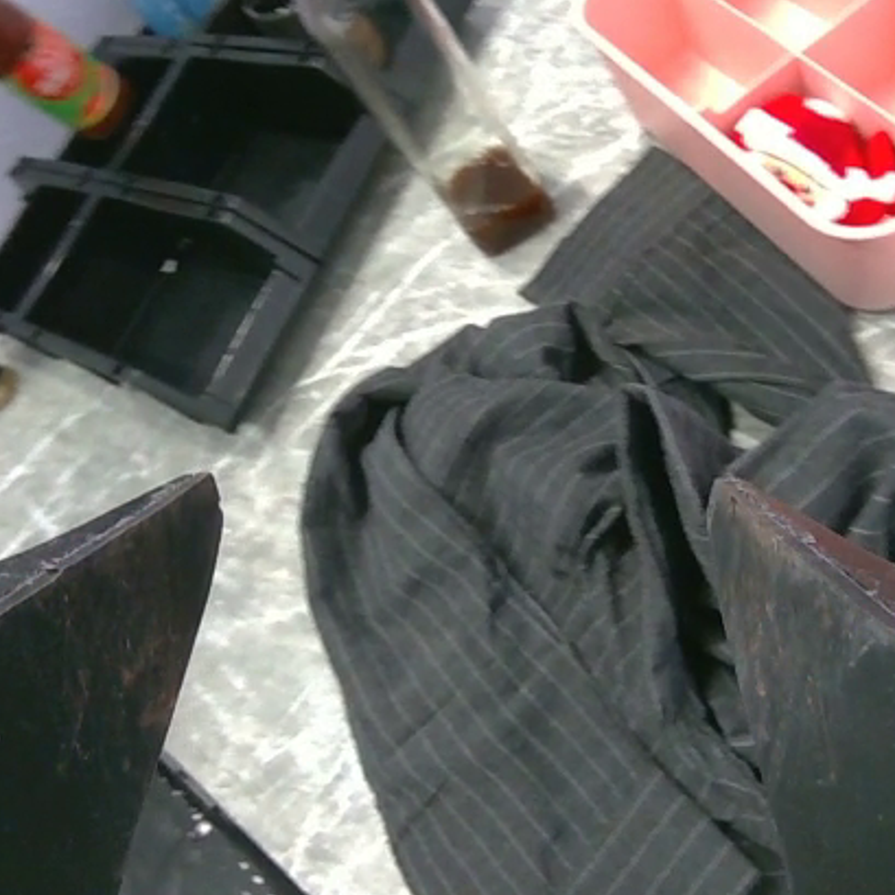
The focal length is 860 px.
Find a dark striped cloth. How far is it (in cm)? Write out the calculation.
Location: (508, 486)
Edges: (379, 806), (894, 396)
Size in the image = sqrt((894 - 379)^2 + (806 - 396)^2) = 658 px
True size: about 27.5 cm
Distance = focal length * true size / size in the image = 860 * 27.5 / 658 = 35.9 cm
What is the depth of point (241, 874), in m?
0.43
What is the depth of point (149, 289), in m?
0.64
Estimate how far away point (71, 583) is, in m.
0.10
